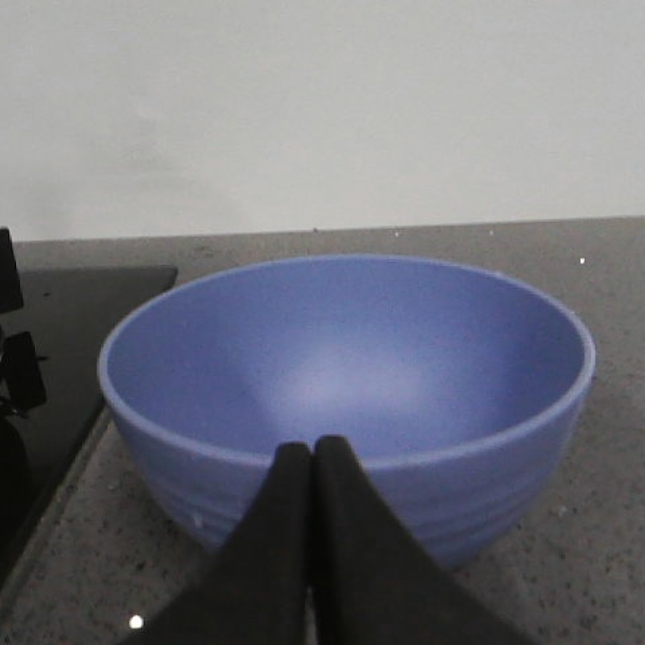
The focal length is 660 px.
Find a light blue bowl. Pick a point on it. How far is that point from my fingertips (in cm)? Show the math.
Where the fingertips would meet: pixel (320, 487), depth ≈ 11.7 cm
Light blue bowl: pixel (450, 370), depth ≈ 26.1 cm
Forward = object depth - fingertip depth = 26.1 - 11.7 = 14.4 cm
Right of the fingertips ≈ 5.3 cm
Down from the fingertips ≈ -0.7 cm
Distance = √(forward² + right² + down²) = √(14.4² + 5.3² + (-0.7)²) = 15.4 cm
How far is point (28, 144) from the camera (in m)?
0.547
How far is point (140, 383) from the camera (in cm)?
21.7
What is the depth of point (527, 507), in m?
0.172
